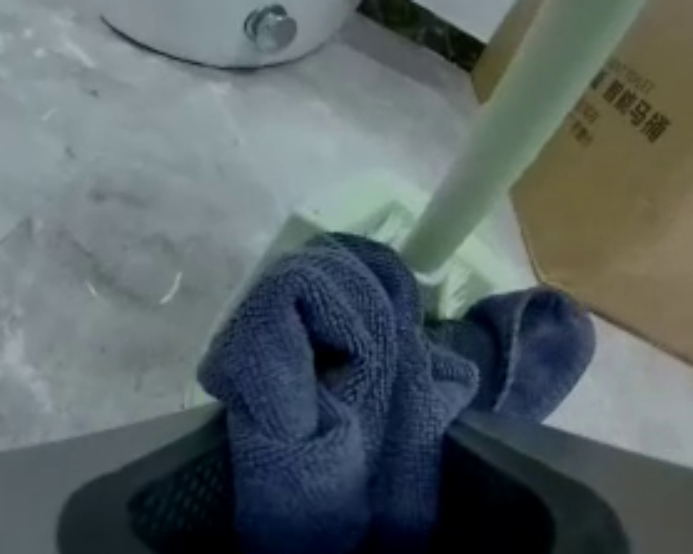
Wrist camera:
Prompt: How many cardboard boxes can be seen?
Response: There is one cardboard box.

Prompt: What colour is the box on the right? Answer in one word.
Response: Brown

Prompt: quick check: the point at (43, 323) or the blue cloth at pixel (330, 385) closer to cam?
Response: The blue cloth at pixel (330, 385).

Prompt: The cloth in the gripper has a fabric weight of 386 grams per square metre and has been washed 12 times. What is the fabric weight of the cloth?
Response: The cloth's fabric weight is 386 grams per square metre.

Prompt: which one closer to camera, the point at (664, 243) or the point at (78, 131)?
Response: The point at (78, 131).

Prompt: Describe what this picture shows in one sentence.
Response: A gripper holds a crumpled blue cloth above a pale green object with a long pole, on a grey floor beside a cardboard box and a rounded white object with a metal knob.

